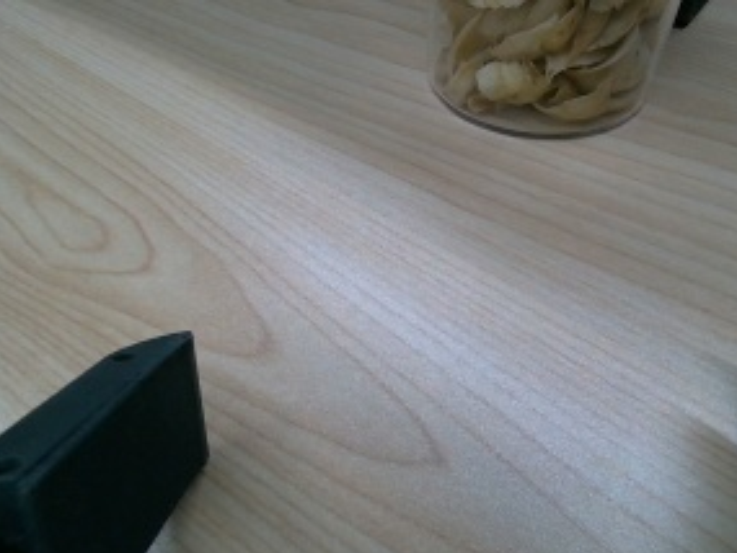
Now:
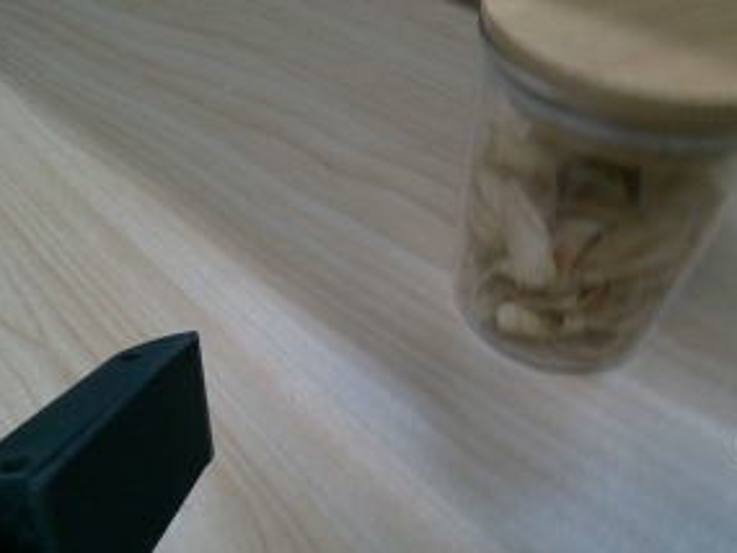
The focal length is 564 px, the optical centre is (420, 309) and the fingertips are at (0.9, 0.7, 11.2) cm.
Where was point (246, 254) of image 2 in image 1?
[210, 71]
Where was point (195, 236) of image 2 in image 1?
[155, 61]
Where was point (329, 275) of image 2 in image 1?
[299, 82]
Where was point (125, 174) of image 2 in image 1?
[77, 19]
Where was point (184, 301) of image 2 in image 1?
[146, 110]
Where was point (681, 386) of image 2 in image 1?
[676, 143]
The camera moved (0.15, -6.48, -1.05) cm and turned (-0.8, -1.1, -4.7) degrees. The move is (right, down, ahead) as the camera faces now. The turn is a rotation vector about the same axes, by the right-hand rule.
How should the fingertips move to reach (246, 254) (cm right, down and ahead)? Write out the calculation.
Match in image 1: (210, 71)
Lens distortion: small
Corrected for the turn = (210, 71) rotated by (0.8, 1.1, 4.7) degrees = (241, 47)
Disparity in y = 47 - 254 = -207 px
Pixels from centre = 47 - 309 = -262 px
Depth = (focal length * move down - pixels from centre * move ahead) / disparity = (564 * (-6.48) - (-262) * (-1.05)) / (-207) = (-3654.72 - 275.1) / (-207) = -3929.82 / (-207) = 19.0 cm
Right of the camera = (x - centre x) * depth / focal length = (246 - 420) * 19.0 / 564 = -5.9 cm
Down from the camera = (y - centre y) * depth / focal length = (254 - 309) * 19.0 / 564 = -1.9 cm
Offset = (right, down, depth) - fingertips = (-5.9, -1.9, 19.0) - (0.9, 0.7, 11.2) = (-6.8, -2.6, 7.8) cm
Would closing now pinch that exact spot? no
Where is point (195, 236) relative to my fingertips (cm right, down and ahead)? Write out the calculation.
Match in image 1: (155, 61)
Lens distortion: small
Corrected for the turn = (155, 61) rotated by (0.8, 1.1, 4.7) degrees = (188, 33)
Disparity in y = 33 - 236 = -203 px
Pixels from centre = 33 - 309 = -276 px
Depth = (focal length * move down - pixels from centre * move ahead) / disparity = (564 * (-6.48) - (-276) * (-1.05)) / (-203) = (-3654.72 - 289.8) / (-203) = -3944.52 / (-203) = 19.4 cm
Right of the camera = (x - centre x) * depth / focal length = (195 - 420) * 19.4 / 564 = -7.7 cm
Down from the camera = (y - centre y) * depth / focal length = (236 - 309) * 19.4 / 564 = -2.5 cm
Offset = (right, down, depth) - fingertips = (-7.7, -2.5, 19.4) - (0.9, 0.7, 11.2) = (-8.6, -3.2, 8.2) cm
Would closing now pinch that exact spot? no
